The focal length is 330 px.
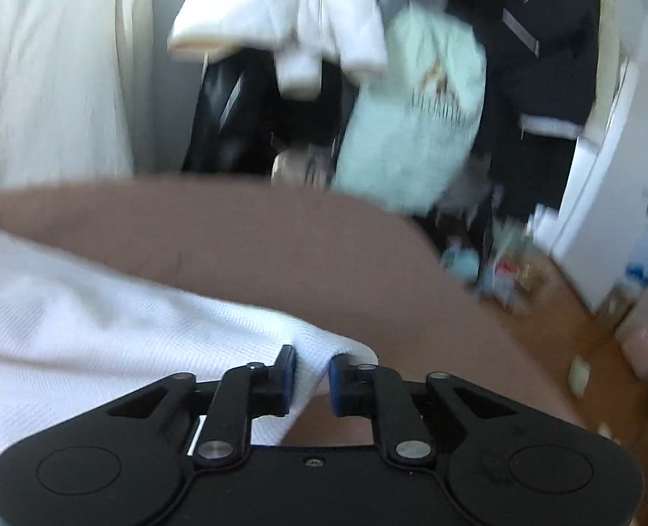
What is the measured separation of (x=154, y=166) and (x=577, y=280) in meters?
3.145

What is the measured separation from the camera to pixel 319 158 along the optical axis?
898 mm

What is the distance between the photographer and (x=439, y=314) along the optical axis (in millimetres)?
357

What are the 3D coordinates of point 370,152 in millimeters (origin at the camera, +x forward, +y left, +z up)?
(821, -120, 284)

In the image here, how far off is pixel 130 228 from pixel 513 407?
15.70 inches

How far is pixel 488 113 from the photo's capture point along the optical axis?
1024mm

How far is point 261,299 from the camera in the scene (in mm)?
308

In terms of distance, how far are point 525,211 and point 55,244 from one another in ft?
5.194

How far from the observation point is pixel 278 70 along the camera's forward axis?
2.004 ft

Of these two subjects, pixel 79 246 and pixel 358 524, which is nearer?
pixel 358 524

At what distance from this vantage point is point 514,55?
2.599 feet

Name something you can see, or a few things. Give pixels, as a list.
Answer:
- wooden floor [578,324]

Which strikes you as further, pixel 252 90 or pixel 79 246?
pixel 252 90

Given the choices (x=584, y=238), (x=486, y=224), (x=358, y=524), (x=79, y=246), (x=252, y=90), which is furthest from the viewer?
(x=584, y=238)

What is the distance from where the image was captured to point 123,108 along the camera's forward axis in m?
0.539

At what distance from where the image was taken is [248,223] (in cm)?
41.6

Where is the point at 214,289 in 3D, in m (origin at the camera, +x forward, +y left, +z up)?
(0.303, 0.103, -0.025)

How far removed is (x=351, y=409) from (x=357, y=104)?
822 mm
